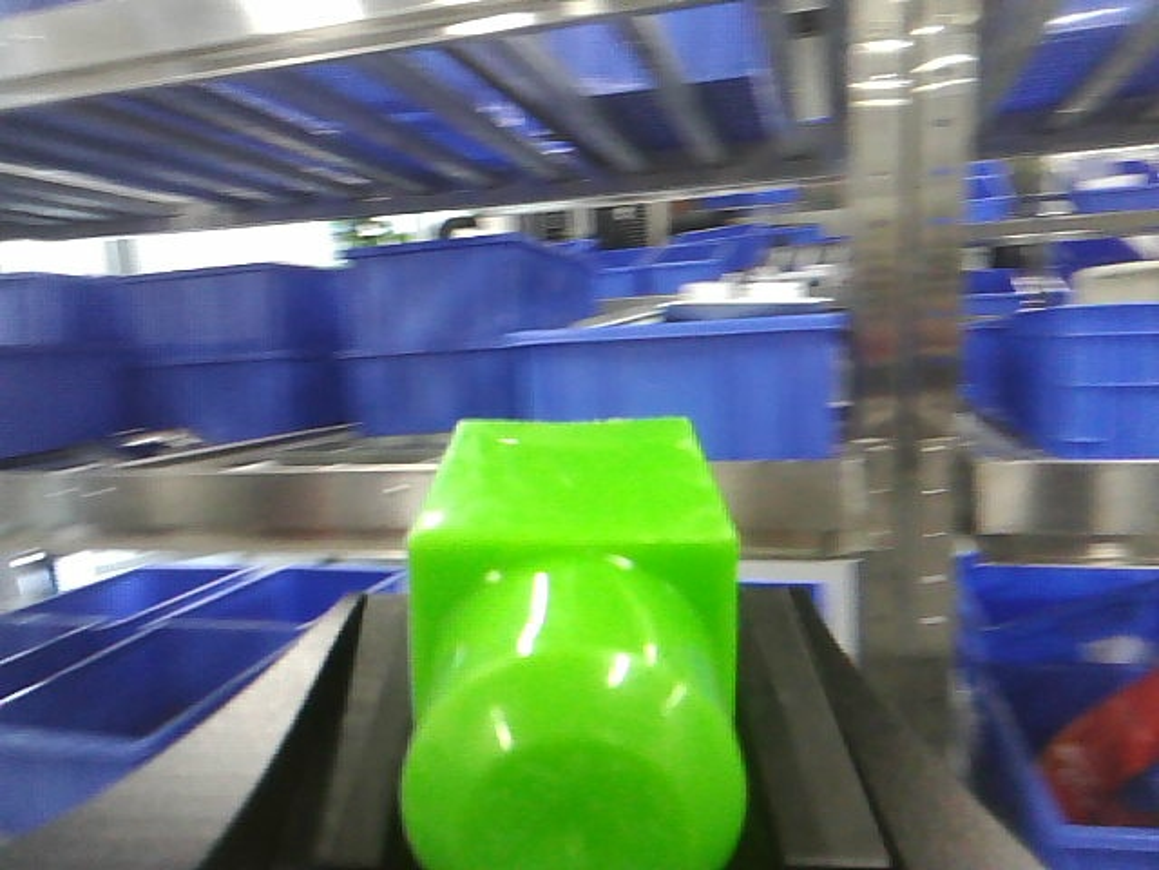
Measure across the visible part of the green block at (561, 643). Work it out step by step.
True size ~ 3.3 cm
Edge pixels: (410, 643), (737, 643)
Size in the image = 737 - 410 = 327 px
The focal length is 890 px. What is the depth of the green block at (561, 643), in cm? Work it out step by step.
Depth = focal length * true size / size in the image = 890 * 3.3 / 327 = 9.0 cm
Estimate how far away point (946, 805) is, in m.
0.080
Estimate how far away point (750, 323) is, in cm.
91.6
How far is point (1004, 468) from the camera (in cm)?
84.4
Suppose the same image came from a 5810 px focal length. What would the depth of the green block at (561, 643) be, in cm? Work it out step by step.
Depth = focal length * true size / size in the image = 5810 * 3.3 / 327 = 58.6 cm
